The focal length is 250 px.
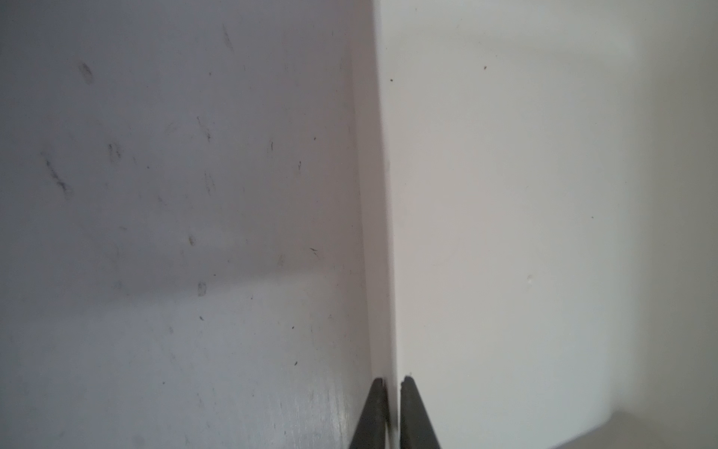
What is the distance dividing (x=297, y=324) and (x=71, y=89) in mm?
149

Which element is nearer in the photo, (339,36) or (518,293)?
(339,36)

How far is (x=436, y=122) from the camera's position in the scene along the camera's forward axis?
0.146 metres

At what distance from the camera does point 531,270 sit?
0.169 metres

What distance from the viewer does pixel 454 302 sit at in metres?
0.155

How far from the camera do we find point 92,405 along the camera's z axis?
12.0 cm

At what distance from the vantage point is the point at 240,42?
13.4 centimetres

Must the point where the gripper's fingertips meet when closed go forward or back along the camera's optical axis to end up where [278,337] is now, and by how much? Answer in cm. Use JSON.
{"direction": "forward", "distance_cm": 4.8}

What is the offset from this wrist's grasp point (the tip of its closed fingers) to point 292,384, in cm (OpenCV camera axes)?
(-4.6, 3.3, 5.1)

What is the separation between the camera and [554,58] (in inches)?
6.46

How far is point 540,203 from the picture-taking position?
0.548ft

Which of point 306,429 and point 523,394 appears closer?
point 306,429

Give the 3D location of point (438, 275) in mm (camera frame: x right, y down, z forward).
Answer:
(41, 24, 152)

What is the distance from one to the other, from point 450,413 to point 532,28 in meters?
0.234

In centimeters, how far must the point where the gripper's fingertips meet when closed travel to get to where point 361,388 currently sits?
7.4

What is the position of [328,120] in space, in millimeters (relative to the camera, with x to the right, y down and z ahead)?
(-24, -61, 146)

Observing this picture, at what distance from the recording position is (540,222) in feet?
0.552

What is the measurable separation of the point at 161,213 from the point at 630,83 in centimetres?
31.4

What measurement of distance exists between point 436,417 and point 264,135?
19.0 cm

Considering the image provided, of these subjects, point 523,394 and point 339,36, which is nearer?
point 339,36

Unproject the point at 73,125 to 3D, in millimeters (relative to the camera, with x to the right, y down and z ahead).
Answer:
(-137, -46, 115)

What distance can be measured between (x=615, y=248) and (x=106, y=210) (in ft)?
1.044

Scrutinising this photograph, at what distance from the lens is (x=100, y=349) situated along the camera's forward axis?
12.0cm

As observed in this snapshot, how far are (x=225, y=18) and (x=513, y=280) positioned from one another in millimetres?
219

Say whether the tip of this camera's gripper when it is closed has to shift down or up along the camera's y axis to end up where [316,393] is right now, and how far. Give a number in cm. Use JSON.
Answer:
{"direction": "down", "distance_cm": 4.0}
